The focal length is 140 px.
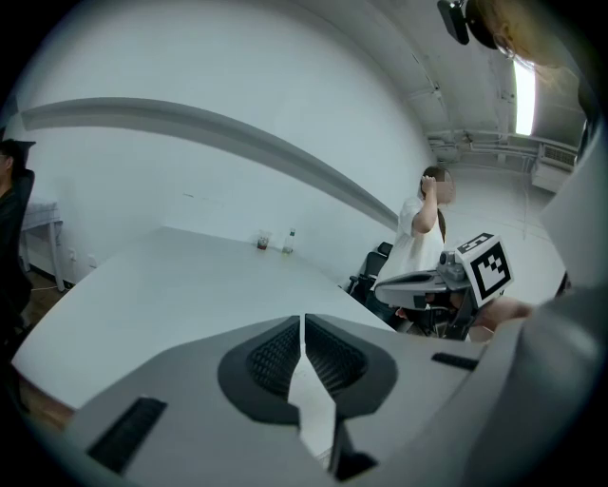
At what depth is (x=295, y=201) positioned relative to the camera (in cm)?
106.4

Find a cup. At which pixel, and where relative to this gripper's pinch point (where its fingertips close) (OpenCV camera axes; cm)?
(261, 243), offset (-27.8, -6.3, 81.7)

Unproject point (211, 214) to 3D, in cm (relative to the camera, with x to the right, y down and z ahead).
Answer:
(-58.1, -19.1, 81.9)

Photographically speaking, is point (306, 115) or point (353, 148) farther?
point (353, 148)

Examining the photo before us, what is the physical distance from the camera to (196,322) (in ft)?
0.825

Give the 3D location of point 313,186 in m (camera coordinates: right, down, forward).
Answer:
(0.088, -0.458, 1.096)

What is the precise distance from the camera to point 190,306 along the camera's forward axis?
28.6 centimetres

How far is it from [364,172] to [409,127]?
4.089 ft

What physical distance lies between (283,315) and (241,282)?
20.3cm

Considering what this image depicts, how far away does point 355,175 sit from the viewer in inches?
42.83

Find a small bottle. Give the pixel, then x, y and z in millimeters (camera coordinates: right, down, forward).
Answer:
(287, 243), at (-106, -10, 983)

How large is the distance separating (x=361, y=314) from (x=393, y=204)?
1.449 m

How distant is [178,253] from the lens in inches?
19.21

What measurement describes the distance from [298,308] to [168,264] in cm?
47.6

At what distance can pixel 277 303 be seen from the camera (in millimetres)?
436

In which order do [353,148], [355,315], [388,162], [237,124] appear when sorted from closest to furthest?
[355,315]
[237,124]
[353,148]
[388,162]

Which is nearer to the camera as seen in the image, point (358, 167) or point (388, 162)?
point (358, 167)

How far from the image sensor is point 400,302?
0.175 metres

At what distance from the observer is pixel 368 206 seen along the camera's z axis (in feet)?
4.793
